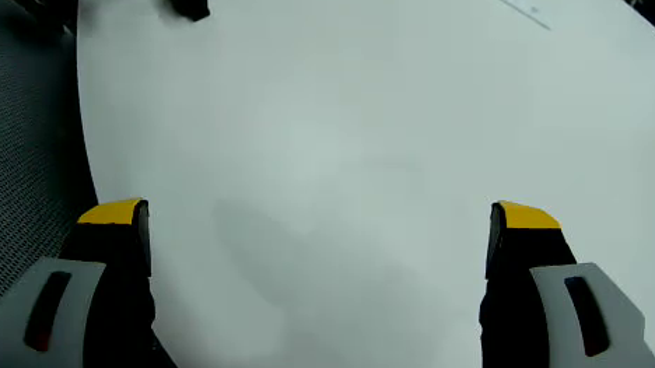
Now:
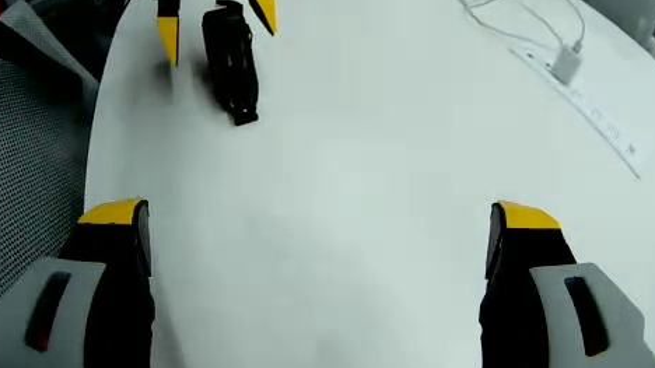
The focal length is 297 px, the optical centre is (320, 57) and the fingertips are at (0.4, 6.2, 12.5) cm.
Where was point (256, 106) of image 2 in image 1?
[207, 8]
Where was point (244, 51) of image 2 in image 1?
out of view
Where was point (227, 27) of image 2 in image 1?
out of view
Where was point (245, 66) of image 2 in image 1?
out of view
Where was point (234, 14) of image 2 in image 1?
out of view
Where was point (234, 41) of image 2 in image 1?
out of view
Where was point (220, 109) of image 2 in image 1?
[179, 18]
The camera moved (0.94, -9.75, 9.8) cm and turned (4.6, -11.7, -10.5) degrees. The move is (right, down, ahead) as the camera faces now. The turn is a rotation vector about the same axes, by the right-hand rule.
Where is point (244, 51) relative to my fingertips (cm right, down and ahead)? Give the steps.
Match in image 1: out of view, so can't triangulate
Depth by eye: about 27.7 cm
Right of the camera = (x - centre x) * depth / focal length = (244 - 320) * 27.7 / 297 = -7.1 cm
Down from the camera = (y - centre y) * depth / focal length = (51 - 57) * 27.7 / 297 = -0.6 cm
From the fingertips = (right, down, depth) - fingertips = (-7.1, -0.6, 27.7) - (0.4, 6.2, 12.5) = (-7.5, -6.8, 15.2) cm
Between the fingers? no
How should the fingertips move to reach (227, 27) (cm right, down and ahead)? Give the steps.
Match in image 1: out of view, so can't triangulate
Depth by eye: about 27.4 cm
Right of the camera: about -8.9 cm
Down from the camera: about -2.9 cm
From the fingertips = (right, down, depth) - fingertips = (-8.9, -2.9, 27.4) - (0.4, 6.2, 12.5) = (-9.3, -9.1, 14.9) cm
Between the fingers? no
